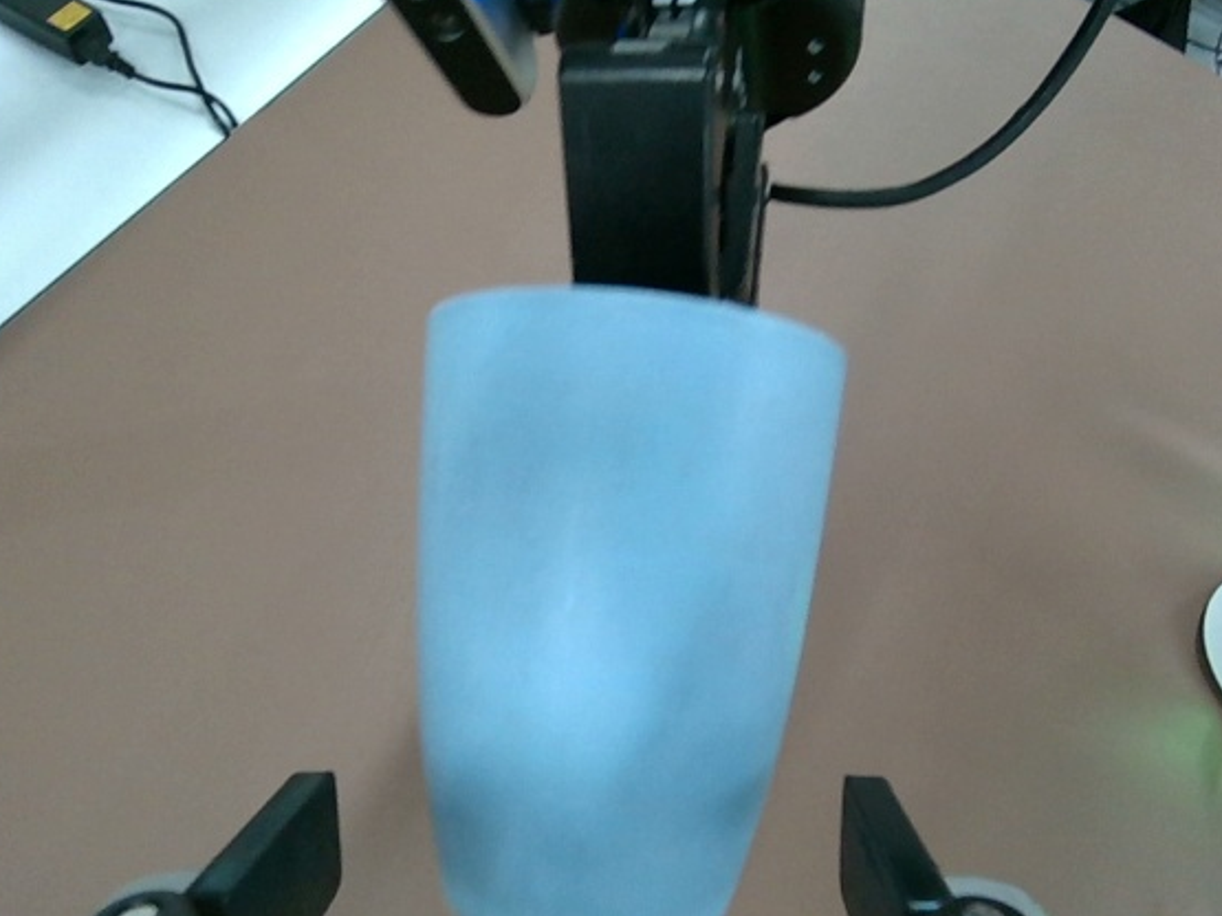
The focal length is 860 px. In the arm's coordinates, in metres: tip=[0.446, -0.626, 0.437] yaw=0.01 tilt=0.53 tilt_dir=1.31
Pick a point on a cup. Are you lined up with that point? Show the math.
Cup: at (615, 670)
Going straight down, the gripper lands at: (589, 828)
Gap right in the image ≈ 0.003 m
Gap up in the image ≈ 0.028 m
Image right, in the arm's axes = (cos(yaw), sin(yaw)) = (cos(0.01), sin(0.01)) = (1.000, 0.010)
Image up, in the arm's axes = (-sin(yaw), cos(yaw)) = (-0.010, 1.000)
Move = gap right × image right + gap up × image up = 0.003 × (1.000, 0.010) + 0.028 × (-0.010, 1.000) = (0.003, 0.028) m
Target = tip + move = (0.446, -0.626) + (0.003, 0.028) = (0.449, -0.598) m
Length of the move = √(0.003² + 0.028²) = 0.028 m
Lined up (within 0.02 m)? 0.028 ≥ 0.02, so no
